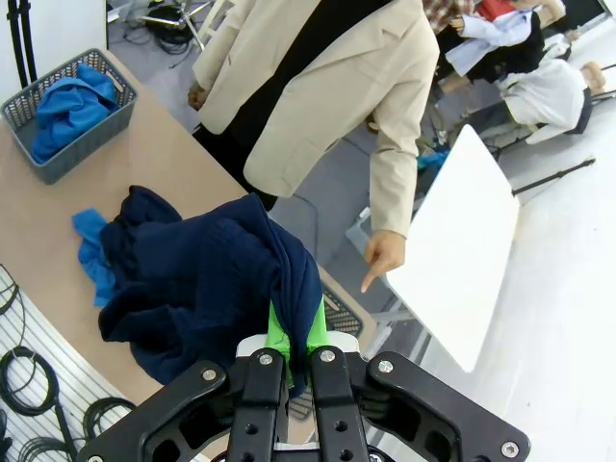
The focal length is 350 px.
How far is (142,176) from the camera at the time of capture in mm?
805

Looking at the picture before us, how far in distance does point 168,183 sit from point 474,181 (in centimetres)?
136.3

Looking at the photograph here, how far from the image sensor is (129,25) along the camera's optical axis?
71.38 inches

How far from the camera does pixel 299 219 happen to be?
80.86 inches

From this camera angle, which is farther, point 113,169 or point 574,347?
point 574,347

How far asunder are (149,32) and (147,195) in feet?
6.06

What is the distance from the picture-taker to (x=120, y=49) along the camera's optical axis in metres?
1.75

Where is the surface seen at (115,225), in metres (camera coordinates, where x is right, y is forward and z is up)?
(-0.427, 0.680, 0.019)

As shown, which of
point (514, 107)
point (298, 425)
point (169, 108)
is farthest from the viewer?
point (514, 107)

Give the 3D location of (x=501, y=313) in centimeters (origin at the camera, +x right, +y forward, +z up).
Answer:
(120.3, 194.9, -49.8)

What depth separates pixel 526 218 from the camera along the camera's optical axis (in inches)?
96.53

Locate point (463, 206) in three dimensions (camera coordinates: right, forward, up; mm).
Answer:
(666, 1436, 124)

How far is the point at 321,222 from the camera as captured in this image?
2127 mm

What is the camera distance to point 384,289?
7.336ft

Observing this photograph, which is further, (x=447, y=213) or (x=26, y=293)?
(x=447, y=213)

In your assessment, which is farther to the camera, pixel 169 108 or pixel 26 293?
pixel 169 108

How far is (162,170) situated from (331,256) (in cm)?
138.6

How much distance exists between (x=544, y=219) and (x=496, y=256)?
1.22 metres

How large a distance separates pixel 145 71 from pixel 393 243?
6.180 ft

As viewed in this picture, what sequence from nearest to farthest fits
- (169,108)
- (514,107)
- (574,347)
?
(574,347), (169,108), (514,107)

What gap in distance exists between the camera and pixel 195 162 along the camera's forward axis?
0.89 m

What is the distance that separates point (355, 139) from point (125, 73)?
6.232 ft

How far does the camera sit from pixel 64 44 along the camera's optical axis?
1046 mm
